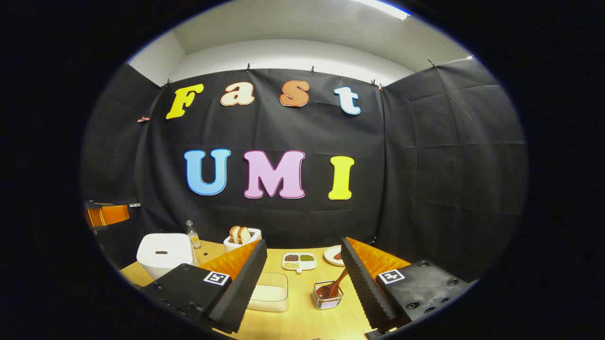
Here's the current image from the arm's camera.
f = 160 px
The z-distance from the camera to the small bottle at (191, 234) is 57.9 centimetres.
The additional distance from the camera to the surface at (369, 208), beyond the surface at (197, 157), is 21.3 centimetres.
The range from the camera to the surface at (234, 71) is 83.3 centimetres.
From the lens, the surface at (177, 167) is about 72.5 centimetres away.
